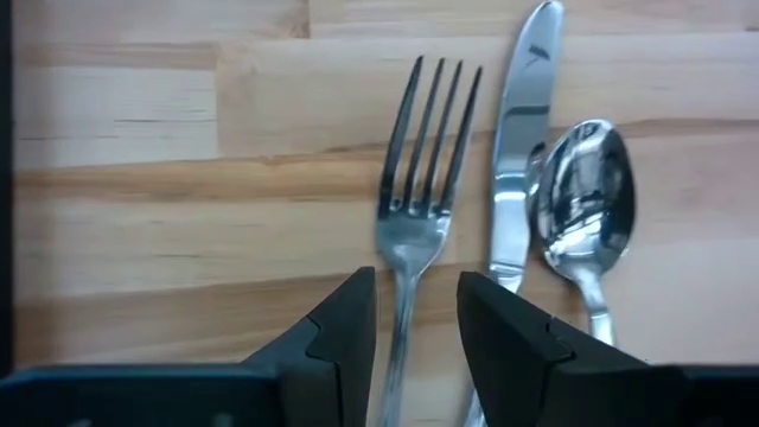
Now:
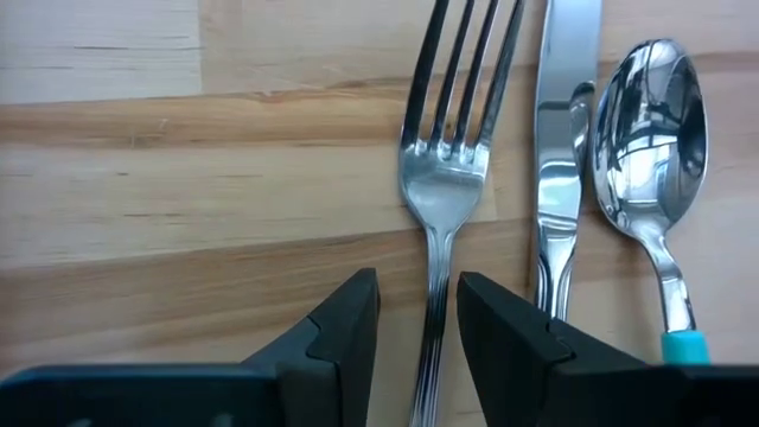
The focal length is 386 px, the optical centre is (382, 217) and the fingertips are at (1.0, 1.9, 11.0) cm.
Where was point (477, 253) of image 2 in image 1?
[438, 290]
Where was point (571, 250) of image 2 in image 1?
[517, 288]
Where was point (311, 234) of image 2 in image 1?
[303, 273]
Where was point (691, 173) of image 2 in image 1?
[622, 230]
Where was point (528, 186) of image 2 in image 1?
[484, 234]
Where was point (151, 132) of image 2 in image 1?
[179, 188]
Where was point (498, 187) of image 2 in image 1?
[459, 235]
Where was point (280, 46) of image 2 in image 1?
[282, 118]
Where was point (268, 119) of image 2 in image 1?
[271, 178]
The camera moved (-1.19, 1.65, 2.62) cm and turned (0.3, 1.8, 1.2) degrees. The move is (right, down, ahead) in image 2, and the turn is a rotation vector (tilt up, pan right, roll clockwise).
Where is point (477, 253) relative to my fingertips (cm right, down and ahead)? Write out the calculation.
Same point in image 1: (438, 290)
Lens distortion: small
Corrected for the turn = (438, 290) rotated by (-0.3, -1.8, -1.2) degrees = (427, 291)
Disparity in x = 427 - 477 = -50 px
Pixels from centre = 427 - 382 = 45 px
Depth = (focal length · move right - pixels from centre · move ahead) / disparity = (386 · (-1.19) - 45 · 2.62) / (-50) = (-459.34 - 117.9) / (-50) = -577.24 / (-50) = 11.5 cm
Right of the camera = (x - centre x) · depth / focal length = (477 - 382) · 11.5 / 386 = 2.8 cm
Down from the camera = (y - centre y) · depth / focal length = (253 - 217) · 11.5 / 386 = 1.1 cm
From the fingertips = (right, down, depth) - fingertips = (2.8, 1.1, 11.5) - (1.0, 1.9, 11.0) = (1.8, -0.8, 0.5) cm
Would the fingertips close on that exact spot? maybe
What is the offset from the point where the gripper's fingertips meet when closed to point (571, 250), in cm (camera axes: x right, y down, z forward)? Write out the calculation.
Same point in image 1: (517, 288)
Lens distortion: small
Corrected for the turn = (517, 288) rotated by (-0.3, -1.8, -1.2) degrees = (505, 287)
Disparity in x = 505 - 571 = -66 px
Pixels from centre = 505 - 382 = 123 px
Depth = (focal length · move right - pixels from centre · move ahead) / disparity = (386 · (-1.19) - 123 · 2.62) / (-66) = (-459.34 - 322.26) / (-66) = -781.6 / (-66) = 11.8 cm
Right of the camera = (x - centre x) · depth / focal length = (571 - 382) · 11.8 / 386 = 5.8 cm
Down from the camera = (y - centre y) · depth / focal length = (250 - 217) · 11.8 / 386 = 1.0 cm
From the fingertips = (right, down, depth) - fingertips = (5.8, 1.0, 11.8) - (1.0, 1.9, 11.0) = (4.8, -0.9, 0.8) cm
Would the fingertips close on that exact spot? maybe
